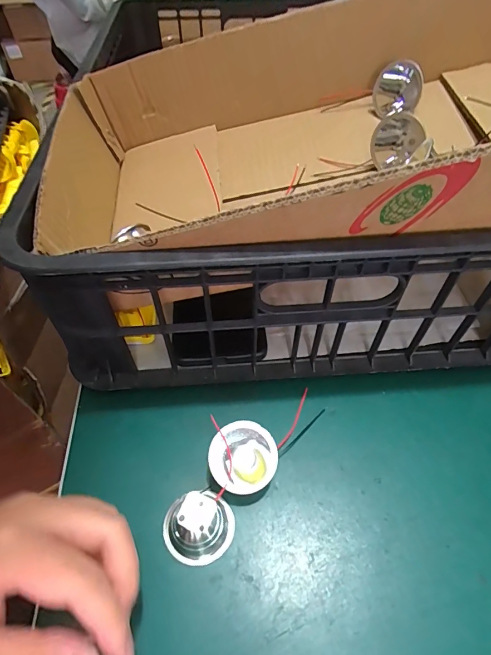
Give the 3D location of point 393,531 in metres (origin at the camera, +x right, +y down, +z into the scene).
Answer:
(0.097, 0.133, 0.258)

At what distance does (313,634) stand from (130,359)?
0.220m

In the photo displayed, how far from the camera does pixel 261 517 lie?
10.36 inches

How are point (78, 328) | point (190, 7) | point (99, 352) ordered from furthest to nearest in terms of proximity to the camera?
point (190, 7)
point (99, 352)
point (78, 328)

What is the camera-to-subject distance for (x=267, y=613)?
0.231 meters

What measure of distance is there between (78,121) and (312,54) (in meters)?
0.212

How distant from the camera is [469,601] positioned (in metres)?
0.235

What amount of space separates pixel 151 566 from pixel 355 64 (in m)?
0.432

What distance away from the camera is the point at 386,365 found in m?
0.327

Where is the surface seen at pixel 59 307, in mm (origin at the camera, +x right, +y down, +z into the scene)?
(-122, -13, 259)

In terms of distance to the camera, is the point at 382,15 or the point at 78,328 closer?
the point at 78,328

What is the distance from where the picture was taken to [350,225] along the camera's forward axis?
0.225m

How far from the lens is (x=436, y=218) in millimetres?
227

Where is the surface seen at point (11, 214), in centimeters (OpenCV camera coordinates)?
(-14.6, -7.1, 24.7)

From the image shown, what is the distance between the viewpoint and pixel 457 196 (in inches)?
8.38

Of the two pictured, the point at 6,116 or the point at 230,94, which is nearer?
the point at 230,94

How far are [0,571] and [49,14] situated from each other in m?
1.382

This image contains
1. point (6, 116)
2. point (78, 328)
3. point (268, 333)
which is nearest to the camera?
point (78, 328)

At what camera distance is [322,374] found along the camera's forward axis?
32.4cm

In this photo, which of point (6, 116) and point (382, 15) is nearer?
point (382, 15)

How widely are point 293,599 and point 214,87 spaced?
40.6cm

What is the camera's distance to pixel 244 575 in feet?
0.797

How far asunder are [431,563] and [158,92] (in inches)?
16.80
